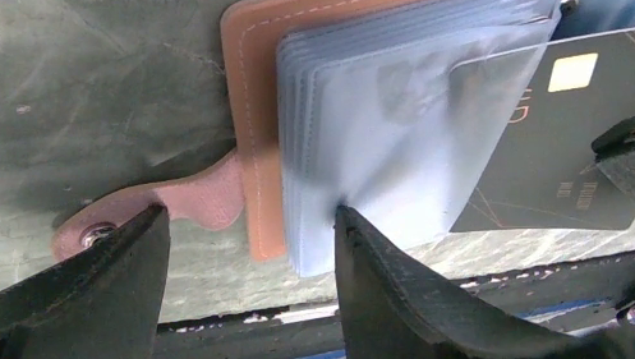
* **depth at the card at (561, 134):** 5.7 inches
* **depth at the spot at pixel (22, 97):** 4.0 inches
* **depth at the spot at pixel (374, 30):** 4.3 inches
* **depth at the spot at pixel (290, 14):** 4.2 inches
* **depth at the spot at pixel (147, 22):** 3.9 inches
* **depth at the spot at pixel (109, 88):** 4.3 inches
